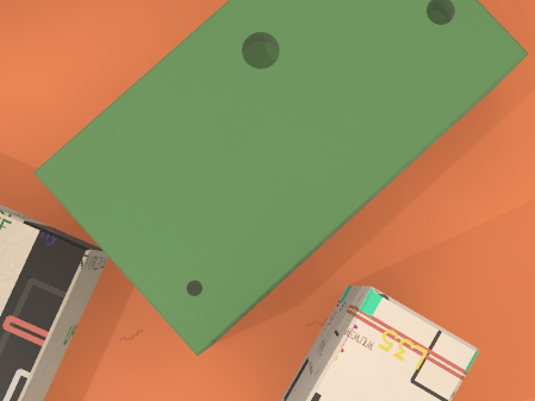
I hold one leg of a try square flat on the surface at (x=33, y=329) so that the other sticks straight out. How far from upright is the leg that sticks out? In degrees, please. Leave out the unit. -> 0
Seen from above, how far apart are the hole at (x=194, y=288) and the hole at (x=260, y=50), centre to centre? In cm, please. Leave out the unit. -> 6.6
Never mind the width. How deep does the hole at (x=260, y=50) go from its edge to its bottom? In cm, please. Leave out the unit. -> 0.9
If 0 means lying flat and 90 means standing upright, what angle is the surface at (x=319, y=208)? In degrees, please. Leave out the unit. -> 0
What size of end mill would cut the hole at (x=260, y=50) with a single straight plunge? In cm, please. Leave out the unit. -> 1.0
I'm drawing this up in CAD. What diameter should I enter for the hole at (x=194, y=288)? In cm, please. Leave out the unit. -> 0.4
